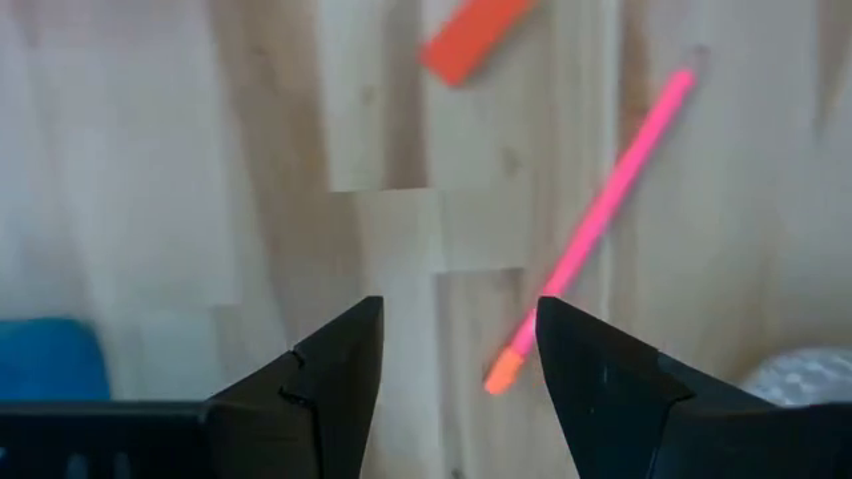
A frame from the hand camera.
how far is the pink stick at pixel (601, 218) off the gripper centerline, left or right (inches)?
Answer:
Right: 2.9 inches
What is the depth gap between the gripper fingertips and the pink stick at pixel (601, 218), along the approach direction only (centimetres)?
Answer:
10.4 centimetres
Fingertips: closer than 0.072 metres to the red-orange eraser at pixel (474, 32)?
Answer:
No
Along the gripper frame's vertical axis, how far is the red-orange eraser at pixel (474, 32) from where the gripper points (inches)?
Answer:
Up: 3.1 inches
